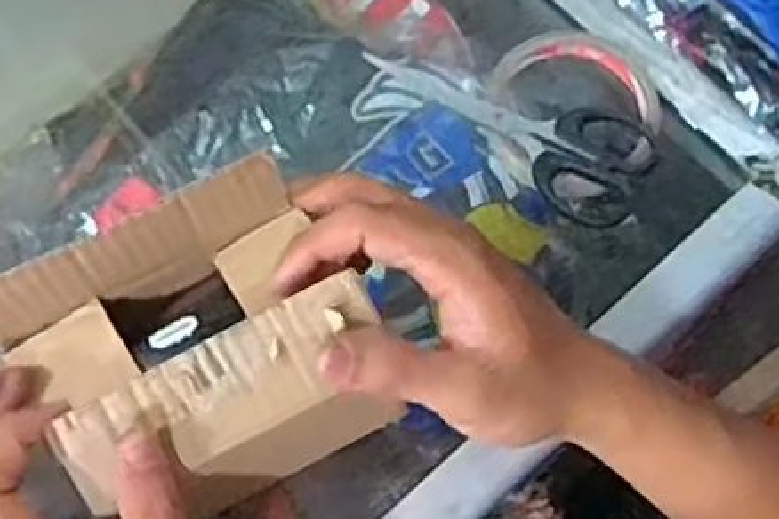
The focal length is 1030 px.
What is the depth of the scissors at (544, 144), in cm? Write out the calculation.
Edges: (366, 55), (637, 179)
Physical span parallel to the image plane: about 14.8 cm
Span in the image = sqrt((637 - 366)^2 + (179 - 55)^2) = 298 px
Depth = focal length * physical span / span in the image = 1030 * 14.8 / 298 = 51.2 cm
